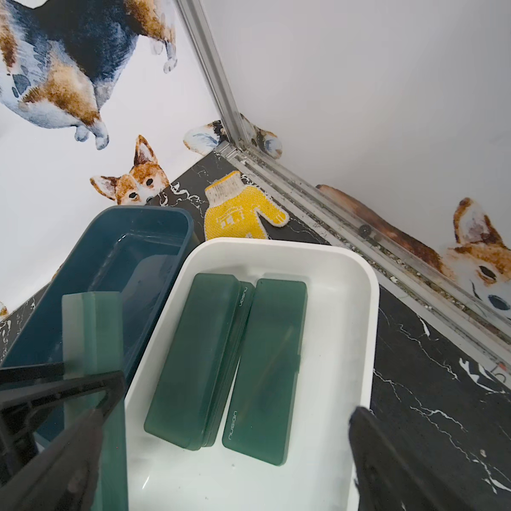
| the dark green pencil case at pixel x=95, y=345 separation from fingertips | 5 inches |
